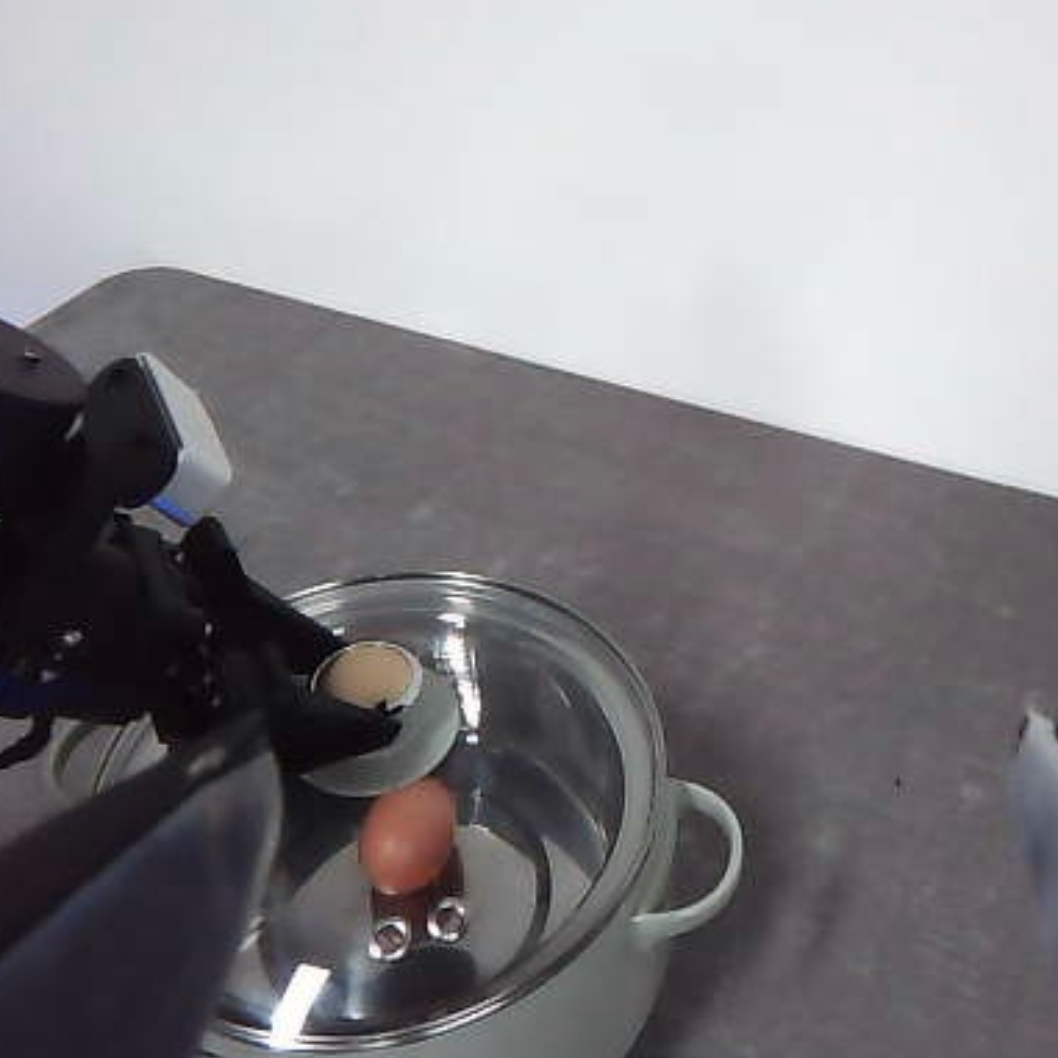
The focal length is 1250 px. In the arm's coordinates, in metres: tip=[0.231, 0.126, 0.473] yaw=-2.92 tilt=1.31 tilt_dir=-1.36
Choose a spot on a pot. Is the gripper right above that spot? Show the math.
Pot: at (412, 1034)
Where the gripper would land: below the image
Error right in the image ≈ -0.067 m
Error up in the image ≈ 0.154 m
Image right, in the arm's axes = (cos(yaw), sin(yaw)) = (cos(-2.92), sin(-2.92)) = (-0.976, -0.220)
Image up, in the arm's axes = (-sin(yaw), cos(yaw)) = (0.220, -0.976)
Move = error right · image right + error up · image up = -0.067 · (-0.976, -0.220) + 0.154 · (0.220, -0.976) = (0.099, -0.136) m
Target = tip + move = (0.231, 0.126) + (0.099, -0.136) = (0.330, -0.010) m
Length of the move = √(0.099² + (-0.136)²) = 0.168 m
Lined up (within 0.02 m)? 0.168 ≥ 0.02, so no
